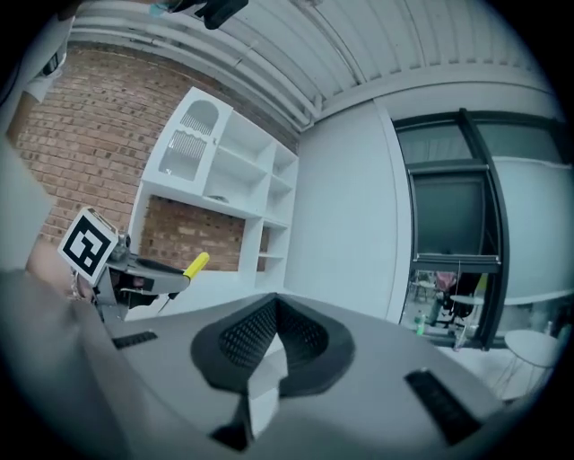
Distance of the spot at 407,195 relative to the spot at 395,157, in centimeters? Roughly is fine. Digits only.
33
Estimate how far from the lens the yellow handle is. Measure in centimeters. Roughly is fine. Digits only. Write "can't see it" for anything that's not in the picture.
21
